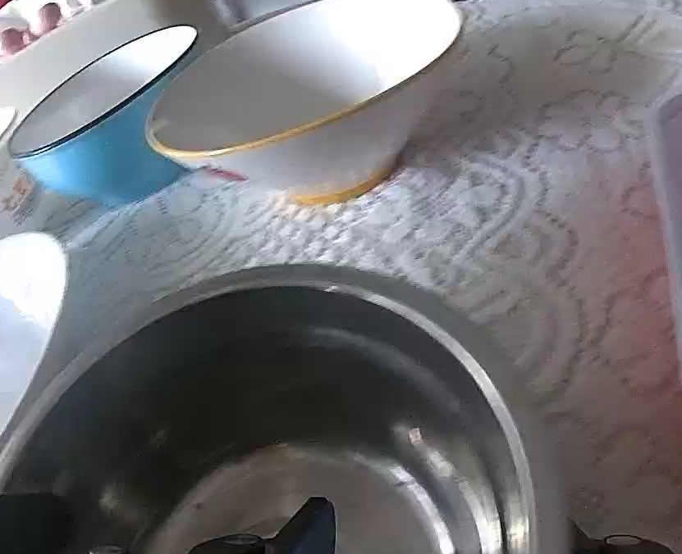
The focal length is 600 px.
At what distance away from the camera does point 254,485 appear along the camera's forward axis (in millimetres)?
169

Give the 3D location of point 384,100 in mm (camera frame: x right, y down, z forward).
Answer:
(15, -67, 226)

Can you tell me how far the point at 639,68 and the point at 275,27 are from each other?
208 mm

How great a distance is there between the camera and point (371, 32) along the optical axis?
32.3 cm

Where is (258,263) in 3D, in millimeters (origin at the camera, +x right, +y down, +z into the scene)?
(-39, -7, 286)

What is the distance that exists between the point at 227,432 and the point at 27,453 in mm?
60

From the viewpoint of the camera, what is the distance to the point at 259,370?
0.550 feet

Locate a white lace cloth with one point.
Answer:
[552,208]

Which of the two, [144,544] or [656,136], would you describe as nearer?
[144,544]

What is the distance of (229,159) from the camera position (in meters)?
0.23

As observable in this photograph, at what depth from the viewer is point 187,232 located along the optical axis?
0.33 meters

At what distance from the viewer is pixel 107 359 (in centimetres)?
16.3

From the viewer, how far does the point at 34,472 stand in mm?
151

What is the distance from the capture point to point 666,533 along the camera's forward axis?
142mm

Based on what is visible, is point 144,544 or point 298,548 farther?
point 144,544

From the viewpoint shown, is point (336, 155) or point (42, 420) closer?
point (42, 420)

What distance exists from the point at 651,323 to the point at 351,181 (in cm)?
14.7

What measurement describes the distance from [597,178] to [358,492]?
17.7 cm
